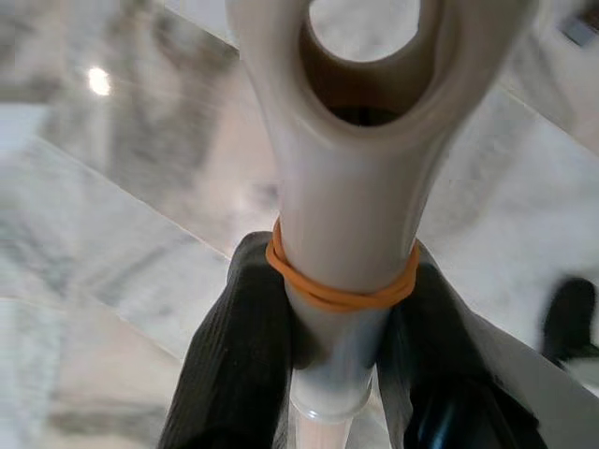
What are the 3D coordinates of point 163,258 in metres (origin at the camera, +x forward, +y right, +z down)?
(0.710, -0.259, 0.065)

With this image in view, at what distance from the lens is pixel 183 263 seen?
70.4 centimetres

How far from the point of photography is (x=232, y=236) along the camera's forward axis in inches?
27.09

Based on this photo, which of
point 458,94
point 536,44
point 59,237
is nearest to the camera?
point 458,94

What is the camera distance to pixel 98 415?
0.81 m

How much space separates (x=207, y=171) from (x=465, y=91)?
653 mm

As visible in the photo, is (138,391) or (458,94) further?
(138,391)

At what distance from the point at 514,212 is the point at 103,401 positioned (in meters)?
0.88

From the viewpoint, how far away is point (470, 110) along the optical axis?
0.07 metres

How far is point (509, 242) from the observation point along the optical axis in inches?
24.15

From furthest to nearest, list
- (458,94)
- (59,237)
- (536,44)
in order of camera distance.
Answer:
(59,237) > (536,44) > (458,94)

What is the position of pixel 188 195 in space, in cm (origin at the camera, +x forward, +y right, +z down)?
(69.2, -20.6, -5.1)

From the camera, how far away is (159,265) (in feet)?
2.34

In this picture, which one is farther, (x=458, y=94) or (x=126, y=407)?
(x=126, y=407)

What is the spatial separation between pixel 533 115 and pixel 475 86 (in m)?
0.65

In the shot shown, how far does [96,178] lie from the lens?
2.411 ft

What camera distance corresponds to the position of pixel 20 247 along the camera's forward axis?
79.0cm

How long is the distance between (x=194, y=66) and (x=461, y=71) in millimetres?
695

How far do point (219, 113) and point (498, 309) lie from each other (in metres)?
0.57

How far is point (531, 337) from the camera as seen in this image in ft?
2.01

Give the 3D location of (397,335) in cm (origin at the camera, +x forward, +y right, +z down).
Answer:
(6.8, 1.7, 2.0)

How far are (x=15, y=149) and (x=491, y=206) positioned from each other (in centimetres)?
93.4

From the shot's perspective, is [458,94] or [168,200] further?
[168,200]
